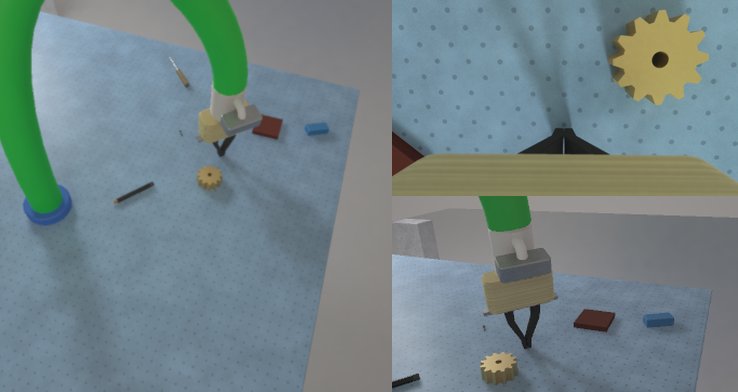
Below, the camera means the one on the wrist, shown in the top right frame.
[INFO] the gear at pixel [667, 61] observed depth (centimeters): 12.7
[INFO] the point at [448, 54] depth estimate (centimeters): 15.3
[INFO] the point at [525, 103] depth from viewpoint (centimeters): 15.9
[INFO] the point at [534, 142] distance to camera (centimeters): 16.6
[INFO] estimated depth of the point at [409, 64] (centimeters): 15.6
[INFO] estimated depth of the point at [424, 105] (centimeters): 16.3
